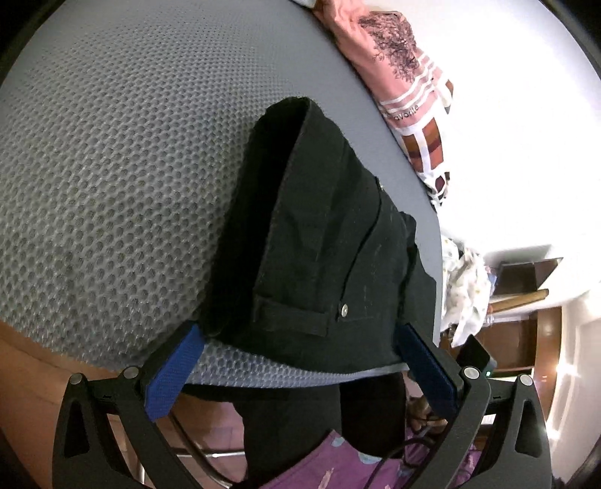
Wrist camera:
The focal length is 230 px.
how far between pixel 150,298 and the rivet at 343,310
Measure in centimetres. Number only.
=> 14.5
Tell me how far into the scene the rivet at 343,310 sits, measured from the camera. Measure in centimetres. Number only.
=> 18.8
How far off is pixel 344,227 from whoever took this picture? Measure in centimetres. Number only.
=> 16.1
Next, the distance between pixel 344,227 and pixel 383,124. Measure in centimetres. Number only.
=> 44.3
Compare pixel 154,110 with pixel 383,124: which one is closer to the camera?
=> pixel 154,110
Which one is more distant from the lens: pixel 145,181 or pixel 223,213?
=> pixel 223,213
